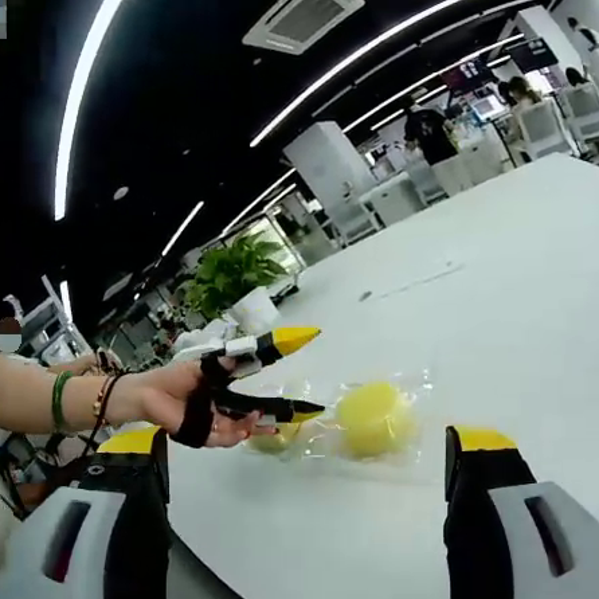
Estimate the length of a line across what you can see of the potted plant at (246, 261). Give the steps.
Actual span: about 27.7 cm
Edge pixels: (230, 310), (256, 234)
Span in the image = sqrt((256 - 230)^2 + (310 - 234)^2) = 80 px
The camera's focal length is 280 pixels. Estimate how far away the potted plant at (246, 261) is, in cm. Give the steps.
Distance = focal length * actual span / span in the image = 280 * 27.7 / 80 = 97.0 cm
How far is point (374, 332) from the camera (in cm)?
48.4
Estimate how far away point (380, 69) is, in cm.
397.3
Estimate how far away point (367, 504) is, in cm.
21.0
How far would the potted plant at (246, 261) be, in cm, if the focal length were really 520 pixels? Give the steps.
Distance = focal length * actual span / span in the image = 520 * 27.7 / 80 = 180.1 cm
